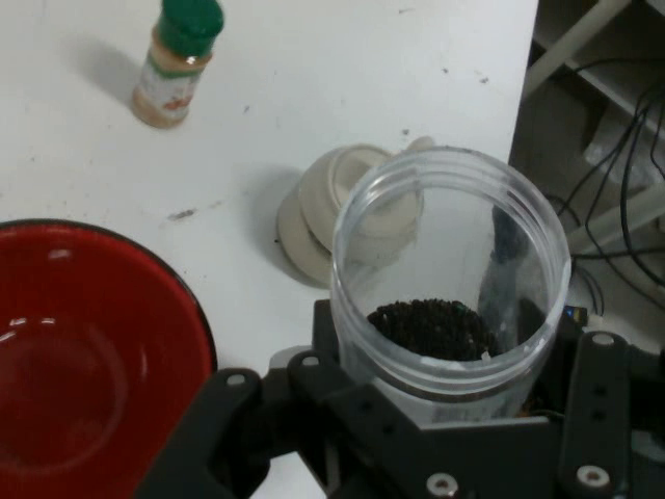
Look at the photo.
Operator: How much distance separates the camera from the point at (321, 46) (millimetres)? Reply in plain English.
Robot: The z-distance from the camera to the point at (321, 46) is 538 millimetres.
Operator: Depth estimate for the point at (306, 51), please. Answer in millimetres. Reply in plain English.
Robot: The photo places the point at (306, 51) at a depth of 527 millimetres.
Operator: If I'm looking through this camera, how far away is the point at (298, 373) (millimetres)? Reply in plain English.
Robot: The point at (298, 373) lies at roughly 137 millimetres from the camera.
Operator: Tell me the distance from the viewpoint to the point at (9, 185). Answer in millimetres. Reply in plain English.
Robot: Looking through the camera, the point at (9, 185) is about 374 millimetres away.
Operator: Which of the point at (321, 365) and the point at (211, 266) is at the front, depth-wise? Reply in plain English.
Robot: Comparing how far the point at (321, 365) and the point at (211, 266) are from the camera, the nearer is the point at (321, 365).
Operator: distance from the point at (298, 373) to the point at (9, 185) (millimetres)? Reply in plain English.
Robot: The real-world distance between the point at (298, 373) and the point at (9, 185) is approximately 306 millimetres.
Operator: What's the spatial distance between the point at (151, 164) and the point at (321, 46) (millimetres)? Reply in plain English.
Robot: Going straight from the point at (151, 164) to the point at (321, 46) covers 199 millimetres.
